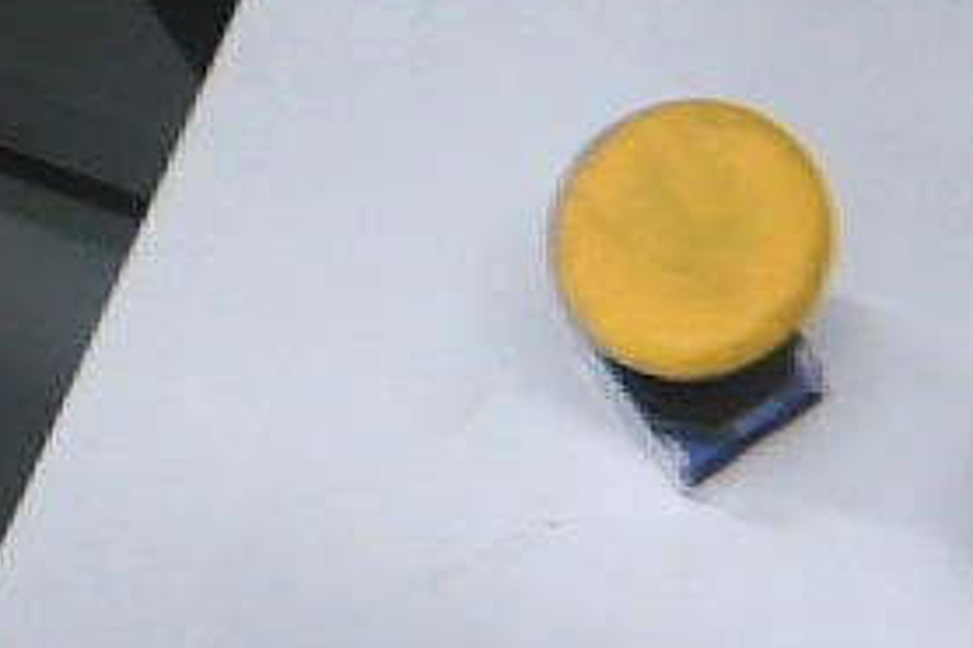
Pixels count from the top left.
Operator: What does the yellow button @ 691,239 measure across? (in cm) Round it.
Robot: ~4 centimetres
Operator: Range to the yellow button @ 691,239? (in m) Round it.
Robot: ~0.23 metres
